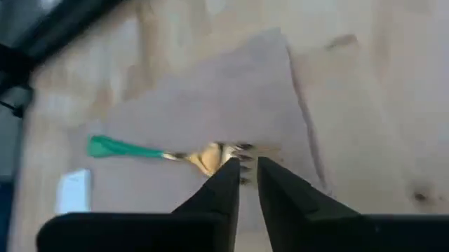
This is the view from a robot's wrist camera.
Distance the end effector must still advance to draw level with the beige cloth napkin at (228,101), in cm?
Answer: about 6.0 centimetres
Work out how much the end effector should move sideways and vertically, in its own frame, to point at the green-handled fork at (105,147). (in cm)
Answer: left 12.7 centimetres, then down 3.9 centimetres
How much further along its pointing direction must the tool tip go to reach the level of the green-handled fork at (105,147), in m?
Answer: about 0.102 metres
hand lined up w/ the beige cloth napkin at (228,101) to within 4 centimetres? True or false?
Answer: true
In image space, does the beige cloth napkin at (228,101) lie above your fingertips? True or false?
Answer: true
